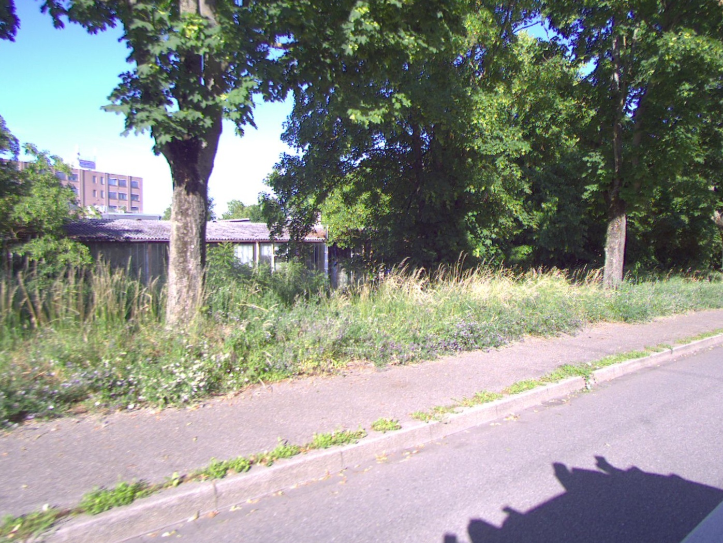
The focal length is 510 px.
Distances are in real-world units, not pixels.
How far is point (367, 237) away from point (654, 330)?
11.2 metres

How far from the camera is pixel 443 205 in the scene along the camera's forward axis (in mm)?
15319

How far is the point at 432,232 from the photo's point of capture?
14800mm

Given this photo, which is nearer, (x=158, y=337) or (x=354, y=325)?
(x=158, y=337)

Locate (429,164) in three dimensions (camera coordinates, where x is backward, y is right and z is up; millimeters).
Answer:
(-14792, 1977, 2974)

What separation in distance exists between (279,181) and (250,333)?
837cm

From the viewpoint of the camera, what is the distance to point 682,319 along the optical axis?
37.7 feet

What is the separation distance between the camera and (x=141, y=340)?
5522 mm

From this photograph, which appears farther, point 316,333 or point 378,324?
point 378,324

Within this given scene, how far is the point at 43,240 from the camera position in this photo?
22418 millimetres

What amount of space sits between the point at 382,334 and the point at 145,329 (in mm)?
3230

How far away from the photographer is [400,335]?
24.3 ft

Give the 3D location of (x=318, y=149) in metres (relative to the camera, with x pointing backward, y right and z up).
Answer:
(-12.64, -1.07, 2.89)

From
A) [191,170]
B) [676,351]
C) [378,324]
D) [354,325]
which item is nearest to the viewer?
[191,170]

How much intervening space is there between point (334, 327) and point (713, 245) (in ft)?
108

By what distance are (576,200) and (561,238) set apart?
1.76 meters

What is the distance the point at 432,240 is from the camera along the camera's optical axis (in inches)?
585

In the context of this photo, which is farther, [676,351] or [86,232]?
[86,232]

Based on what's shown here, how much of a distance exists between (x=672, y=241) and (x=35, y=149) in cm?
3237

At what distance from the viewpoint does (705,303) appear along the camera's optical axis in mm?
14501

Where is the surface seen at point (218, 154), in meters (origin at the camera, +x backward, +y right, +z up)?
(-6.09, -1.71, 1.35)

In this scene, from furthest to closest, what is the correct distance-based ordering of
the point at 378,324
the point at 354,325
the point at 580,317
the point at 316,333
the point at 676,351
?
the point at 580,317, the point at 676,351, the point at 378,324, the point at 354,325, the point at 316,333

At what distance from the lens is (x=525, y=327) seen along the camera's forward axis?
9.13 metres
